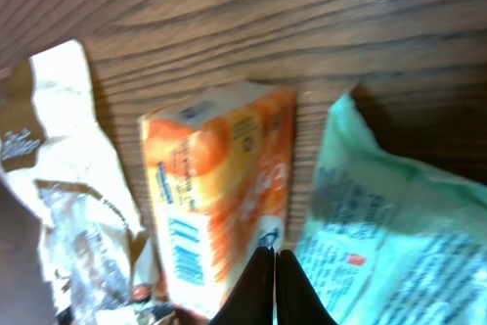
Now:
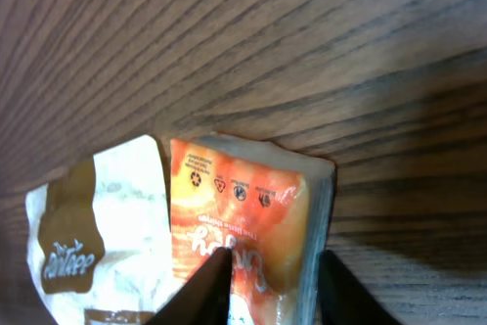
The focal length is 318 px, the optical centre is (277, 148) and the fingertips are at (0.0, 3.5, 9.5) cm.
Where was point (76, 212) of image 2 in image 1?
[21, 106]
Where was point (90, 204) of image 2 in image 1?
[30, 98]
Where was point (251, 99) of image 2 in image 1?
[149, 13]
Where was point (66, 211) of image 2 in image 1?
[13, 105]
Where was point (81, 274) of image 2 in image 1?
[28, 154]
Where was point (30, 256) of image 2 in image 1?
out of view
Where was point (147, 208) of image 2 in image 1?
[76, 101]
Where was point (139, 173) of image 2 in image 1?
[69, 73]
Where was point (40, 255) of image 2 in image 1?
out of view
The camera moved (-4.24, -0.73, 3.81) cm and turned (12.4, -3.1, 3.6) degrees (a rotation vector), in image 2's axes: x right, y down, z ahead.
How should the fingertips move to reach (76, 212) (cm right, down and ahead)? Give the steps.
In image 1: (21, 106)
Lens distortion: small
Corrected for the turn = (21, 106) rotated by (-12.4, 3.1, -3.6) degrees = (48, 190)
Shift in x = 48 - 76 = -28 px
Pixels from centre = 48 - 277 = -229 px
Depth = (focal length × move right - pixels from centre × move ahead) / shift = (318 × (-4.24) - (-229) × 3.81) / (-28) = (-1348.32 - (-872.49)) / (-28) = -475.83 / (-28) = 17.0 cm
Right of the camera = (x - centre x) × depth / focal length = (76 - 277) × 17.0 / 318 = -10.7 cm
Down from the camera = (y - centre y) × depth / focal length = (212 - 148) × 17.0 / 318 = 3.4 cm
From the fingertips = (right, down, depth) - fingertips = (-10.7, 3.4, 17.0) - (0.0, 3.5, 9.5) = (-10.7, -0.1, 7.5) cm
Between the fingers? no
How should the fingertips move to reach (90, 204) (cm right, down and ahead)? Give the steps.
In image 1: (30, 98)
Lens distortion: small
Corrected for the turn = (30, 98) rotated by (-12.4, 3.1, -3.6) degrees = (57, 182)
Shift in x = 57 - 90 = -33 px
Pixels from centre = 57 - 277 = -220 px
Depth = (focal length × move right - pixels from centre × move ahead) / shift = (318 × (-4.24) - (-220) × 3.81) / (-33) = (-1348.32 - (-838.2)) / (-33) = -510.12 / (-33) = 15.5 cm
Right of the camera = (x - centre x) × depth / focal length = (90 - 277) × 15.5 / 318 = -9.1 cm
Down from the camera = (y - centre y) × depth / focal length = (204 - 148) × 15.5 / 318 = 2.7 cm
From the fingertips = (right, down, depth) - fingertips = (-9.1, 2.7, 15.5) - (0.0, 3.5, 9.5) = (-9.1, -0.8, 6.0) cm
Between the fingers? no
